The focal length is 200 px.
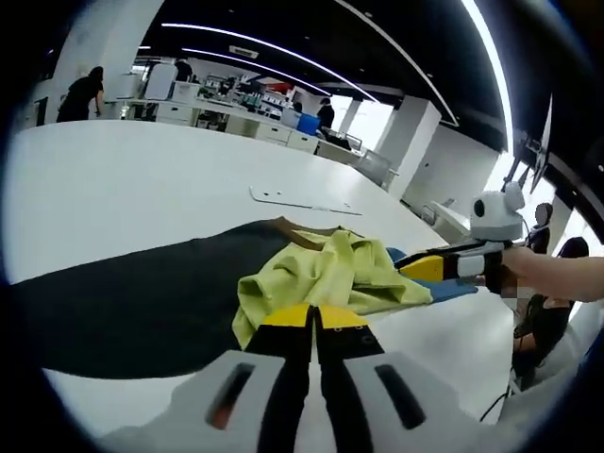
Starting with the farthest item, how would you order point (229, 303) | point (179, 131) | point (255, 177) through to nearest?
point (179, 131) > point (255, 177) > point (229, 303)

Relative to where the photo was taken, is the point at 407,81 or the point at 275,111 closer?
the point at 407,81

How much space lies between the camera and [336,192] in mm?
589

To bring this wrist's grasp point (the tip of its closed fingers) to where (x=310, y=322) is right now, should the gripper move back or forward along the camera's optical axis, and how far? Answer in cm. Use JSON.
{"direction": "back", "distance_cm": 2.9}

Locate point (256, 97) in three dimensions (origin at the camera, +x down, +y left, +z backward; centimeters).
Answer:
(-343.9, 152.9, -460.2)

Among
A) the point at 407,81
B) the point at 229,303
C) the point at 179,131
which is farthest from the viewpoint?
the point at 407,81

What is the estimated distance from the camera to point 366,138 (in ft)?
17.56

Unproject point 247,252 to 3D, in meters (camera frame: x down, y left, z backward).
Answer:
(0.037, 0.076, -0.229)

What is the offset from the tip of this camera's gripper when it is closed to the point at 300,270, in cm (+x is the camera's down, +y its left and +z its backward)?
(0.1, 0.9, -8.2)

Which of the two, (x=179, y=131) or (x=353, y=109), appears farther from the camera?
(x=353, y=109)

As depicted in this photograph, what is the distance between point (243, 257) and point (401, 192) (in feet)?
15.59

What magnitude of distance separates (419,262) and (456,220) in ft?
6.93

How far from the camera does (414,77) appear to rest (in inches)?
111.56

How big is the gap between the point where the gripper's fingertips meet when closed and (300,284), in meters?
0.07

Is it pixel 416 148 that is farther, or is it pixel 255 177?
pixel 416 148

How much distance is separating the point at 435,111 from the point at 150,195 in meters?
5.12

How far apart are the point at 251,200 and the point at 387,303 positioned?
0.923ft

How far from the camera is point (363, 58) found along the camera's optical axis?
304.7 centimetres

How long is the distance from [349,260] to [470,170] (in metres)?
5.16

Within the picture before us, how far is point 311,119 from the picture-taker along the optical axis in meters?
2.34

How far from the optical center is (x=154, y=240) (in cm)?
17.8

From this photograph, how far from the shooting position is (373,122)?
5228 mm

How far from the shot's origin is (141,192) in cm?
22.9

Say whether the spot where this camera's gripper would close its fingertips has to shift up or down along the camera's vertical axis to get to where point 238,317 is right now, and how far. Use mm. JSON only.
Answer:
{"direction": "down", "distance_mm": 33}

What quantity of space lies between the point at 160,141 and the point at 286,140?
1.90m

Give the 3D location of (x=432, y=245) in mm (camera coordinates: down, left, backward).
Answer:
(78, -392, -555)

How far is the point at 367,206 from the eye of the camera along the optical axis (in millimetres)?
604
